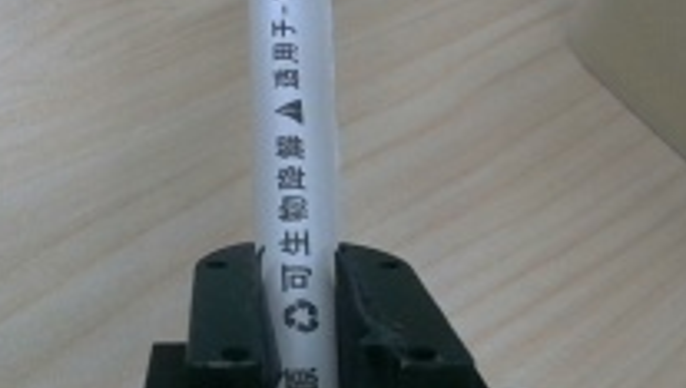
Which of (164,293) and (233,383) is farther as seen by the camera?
(164,293)

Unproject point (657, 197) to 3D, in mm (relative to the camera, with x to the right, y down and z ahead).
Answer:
(80, 2, 200)

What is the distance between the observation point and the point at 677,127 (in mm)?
207

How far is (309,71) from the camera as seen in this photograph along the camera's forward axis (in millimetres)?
122

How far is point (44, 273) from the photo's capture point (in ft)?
0.513

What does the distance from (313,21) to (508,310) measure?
0.269ft

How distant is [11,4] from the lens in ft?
0.681

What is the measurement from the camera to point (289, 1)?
0.133 metres

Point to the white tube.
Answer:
[293, 160]

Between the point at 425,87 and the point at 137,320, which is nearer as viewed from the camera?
the point at 137,320

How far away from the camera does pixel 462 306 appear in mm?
170

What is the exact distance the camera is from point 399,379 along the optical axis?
0.075 meters

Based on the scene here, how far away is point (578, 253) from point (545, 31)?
8.1 centimetres

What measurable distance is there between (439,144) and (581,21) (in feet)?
0.199

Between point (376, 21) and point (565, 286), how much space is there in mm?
98

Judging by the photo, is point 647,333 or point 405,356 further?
point 647,333

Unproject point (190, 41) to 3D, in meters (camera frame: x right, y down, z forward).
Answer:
(-0.045, -0.044, 0.209)

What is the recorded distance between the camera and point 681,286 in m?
0.183
